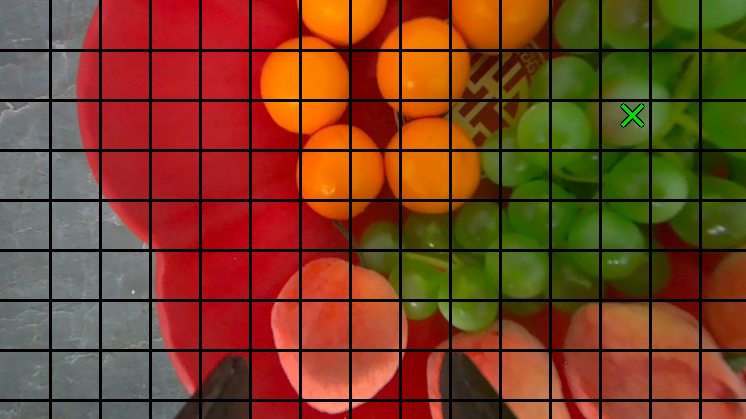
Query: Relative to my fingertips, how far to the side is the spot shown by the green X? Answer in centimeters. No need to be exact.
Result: right by 8 centimetres
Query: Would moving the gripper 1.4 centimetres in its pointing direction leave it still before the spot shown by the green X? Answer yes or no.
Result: yes
